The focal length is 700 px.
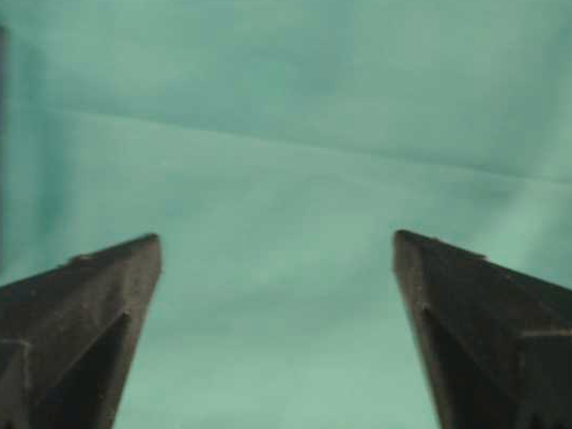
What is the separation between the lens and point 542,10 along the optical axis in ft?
1.117

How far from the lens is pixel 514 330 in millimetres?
98

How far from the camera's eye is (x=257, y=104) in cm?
36.3

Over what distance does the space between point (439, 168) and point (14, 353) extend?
303 millimetres

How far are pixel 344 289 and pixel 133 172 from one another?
0.443 feet

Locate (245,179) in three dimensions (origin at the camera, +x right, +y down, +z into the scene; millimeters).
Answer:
(-22, -19, 377)

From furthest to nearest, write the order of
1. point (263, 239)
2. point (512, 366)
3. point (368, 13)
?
point (263, 239) → point (368, 13) → point (512, 366)

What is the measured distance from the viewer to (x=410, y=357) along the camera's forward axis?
408mm

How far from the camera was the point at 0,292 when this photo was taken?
11.3 cm

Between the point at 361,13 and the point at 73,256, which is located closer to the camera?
the point at 361,13

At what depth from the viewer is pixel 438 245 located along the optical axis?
143 millimetres

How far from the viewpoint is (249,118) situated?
36.6cm

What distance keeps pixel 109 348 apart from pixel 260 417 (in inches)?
12.22

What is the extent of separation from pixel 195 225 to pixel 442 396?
271mm

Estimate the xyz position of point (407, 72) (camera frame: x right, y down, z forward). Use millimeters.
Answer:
(62, -72, 354)

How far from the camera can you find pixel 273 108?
363mm

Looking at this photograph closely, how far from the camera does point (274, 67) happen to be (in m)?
0.356

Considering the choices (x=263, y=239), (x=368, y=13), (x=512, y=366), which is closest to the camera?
(x=512, y=366)

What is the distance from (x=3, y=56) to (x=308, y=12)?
6.23 inches

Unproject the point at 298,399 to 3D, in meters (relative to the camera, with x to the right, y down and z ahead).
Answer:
(0.008, 0.112, 0.421)

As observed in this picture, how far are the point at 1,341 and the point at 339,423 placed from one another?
0.352m

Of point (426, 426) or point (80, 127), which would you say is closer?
point (80, 127)
